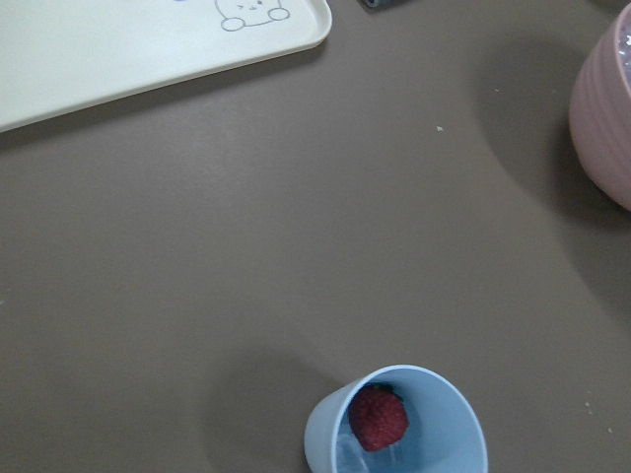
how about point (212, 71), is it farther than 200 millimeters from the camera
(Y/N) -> Y
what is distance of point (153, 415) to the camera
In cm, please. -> ~25 centimeters
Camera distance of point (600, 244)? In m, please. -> ~0.39 meters
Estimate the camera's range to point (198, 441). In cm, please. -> ~25 centimeters
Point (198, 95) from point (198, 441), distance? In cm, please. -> ~23 centimeters
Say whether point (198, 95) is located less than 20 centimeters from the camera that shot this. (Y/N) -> N
